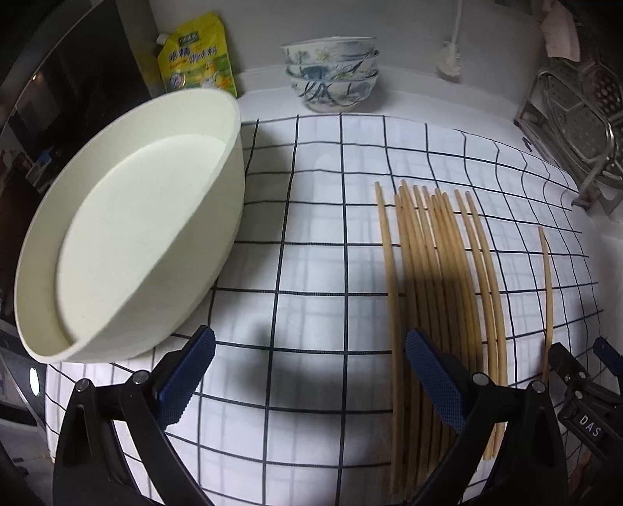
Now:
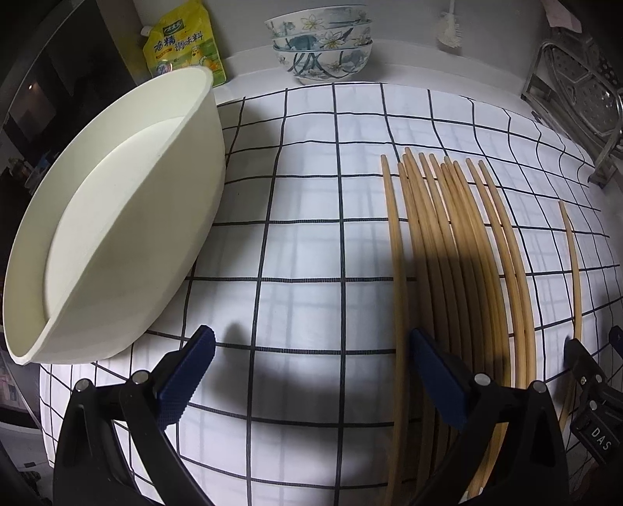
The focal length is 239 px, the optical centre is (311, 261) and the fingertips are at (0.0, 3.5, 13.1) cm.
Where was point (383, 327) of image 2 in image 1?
[378, 333]
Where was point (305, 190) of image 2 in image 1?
[315, 216]
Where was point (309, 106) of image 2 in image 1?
[318, 135]
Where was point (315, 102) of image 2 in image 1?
[324, 132]
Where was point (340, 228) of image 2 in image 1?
[344, 251]
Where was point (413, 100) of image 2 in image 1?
[411, 133]
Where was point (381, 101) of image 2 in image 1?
[383, 133]
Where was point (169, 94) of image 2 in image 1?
[191, 112]
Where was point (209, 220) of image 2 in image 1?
[232, 238]
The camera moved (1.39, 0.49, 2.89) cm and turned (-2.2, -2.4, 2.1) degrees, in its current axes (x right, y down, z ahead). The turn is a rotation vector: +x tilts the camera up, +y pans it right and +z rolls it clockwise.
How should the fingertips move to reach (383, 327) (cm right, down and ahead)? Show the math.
Same point in image 1: (378, 333)
Lens distortion: small
Without the rotation = (378, 333) rotated by (2.2, 2.4, -2.1) degrees = (391, 321)
Parallax in x = 391 - 383 = 8 px, too small to triangulate
Estimated depth ≈ 11.8 cm
Right of the camera ≈ 3.8 cm
Down from the camera ≈ 3.5 cm
From the fingertips = (right, down, depth) - fingertips = (3.8, 3.5, 11.8) - (0.0, 3.5, 13.1) = (3.8, 0.0, -1.3) cm
Would the fingertips close on that exact spot? maybe
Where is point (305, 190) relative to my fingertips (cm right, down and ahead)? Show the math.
Same point in image 1: (315, 216)
Lens distortion: small
Without the rotation = (315, 216) rotated by (2.2, 2.4, -2.1) degrees = (323, 206)
Parallax in x = 323 - 305 = 18 px
Pixels from centre = 323 - 311 = 12 px
Depth = (focal length · move right - pixels from centre · move ahead) / parallax = (239 · 1.39 - 12 · 2.89) / 18 = (332.21 - 34.68) / 18 = 297.53 / 18 = 16.5 cm
Right of the camera = (x - centre x) · depth / focal length = (305 - 311) · 16.5 / 239 = -0.4 cm
Down from the camera = (y - centre y) · depth / focal length = (190 - 261) · 16.5 / 239 = -4.9 cm
From the fingertips = (right, down, depth) - fingertips = (-0.4, -4.9, 16.5) - (0.0, 3.5, 13.1) = (-0.4, -8.4, 3.4) cm
Would the fingertips close on that exact spot? no
